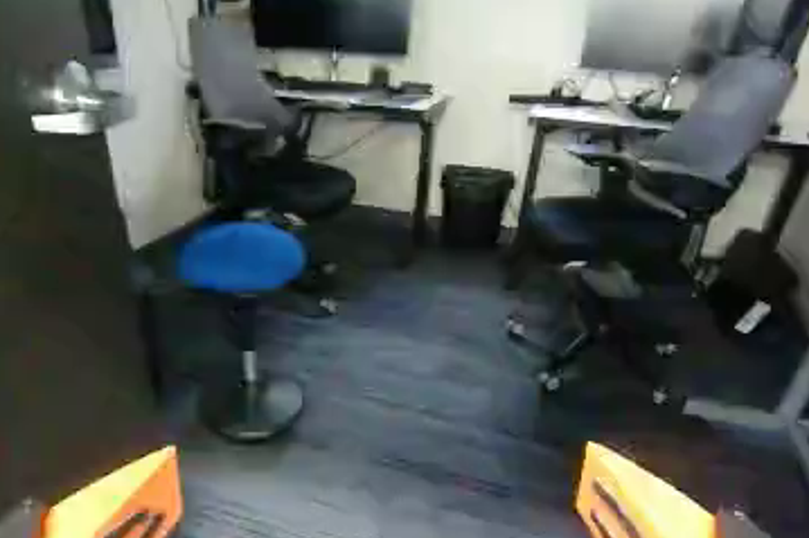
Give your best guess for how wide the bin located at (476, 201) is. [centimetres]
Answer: 31.5 centimetres
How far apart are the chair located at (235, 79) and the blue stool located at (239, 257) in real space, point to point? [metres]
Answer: 1.042 metres
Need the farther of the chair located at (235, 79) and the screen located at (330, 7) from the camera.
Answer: the screen
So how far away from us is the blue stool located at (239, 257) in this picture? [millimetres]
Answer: 1346 millimetres
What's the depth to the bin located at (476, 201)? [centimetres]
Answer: 275.9 centimetres
